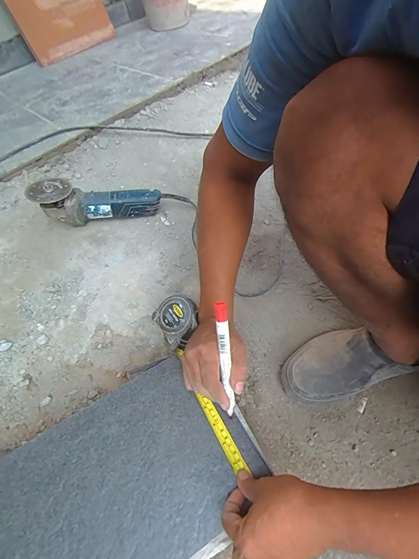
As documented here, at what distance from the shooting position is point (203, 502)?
0.35 metres

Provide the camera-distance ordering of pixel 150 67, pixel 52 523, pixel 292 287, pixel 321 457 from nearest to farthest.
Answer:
pixel 52 523
pixel 321 457
pixel 292 287
pixel 150 67

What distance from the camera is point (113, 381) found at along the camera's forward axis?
52.5 centimetres

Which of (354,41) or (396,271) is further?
(396,271)

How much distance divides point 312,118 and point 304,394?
1.286ft

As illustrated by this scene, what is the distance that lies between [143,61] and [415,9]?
50.87 inches

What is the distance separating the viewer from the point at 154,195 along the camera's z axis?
27.65 inches

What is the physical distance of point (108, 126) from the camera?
2.910 ft

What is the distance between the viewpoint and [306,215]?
0.845 feet

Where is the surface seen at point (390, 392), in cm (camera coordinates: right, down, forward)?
(30.4, 19.0, 48.7)

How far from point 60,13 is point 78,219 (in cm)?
124.3

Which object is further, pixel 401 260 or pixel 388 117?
pixel 401 260

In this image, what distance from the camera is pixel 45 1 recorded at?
1174 mm

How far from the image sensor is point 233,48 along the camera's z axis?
1.09 meters

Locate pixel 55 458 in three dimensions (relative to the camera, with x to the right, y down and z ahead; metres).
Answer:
(-0.210, 0.242, 0.394)

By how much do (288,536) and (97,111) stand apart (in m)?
1.14

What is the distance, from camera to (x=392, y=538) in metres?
0.21

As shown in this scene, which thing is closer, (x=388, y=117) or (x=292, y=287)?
(x=388, y=117)

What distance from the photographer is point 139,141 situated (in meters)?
0.88

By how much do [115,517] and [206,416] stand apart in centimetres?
15.6

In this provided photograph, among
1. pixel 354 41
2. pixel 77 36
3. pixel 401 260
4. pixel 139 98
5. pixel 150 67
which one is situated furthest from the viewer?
pixel 77 36

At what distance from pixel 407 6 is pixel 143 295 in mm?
542

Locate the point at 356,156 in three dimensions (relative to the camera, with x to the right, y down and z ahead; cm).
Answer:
(10.5, -8.8, 20.7)
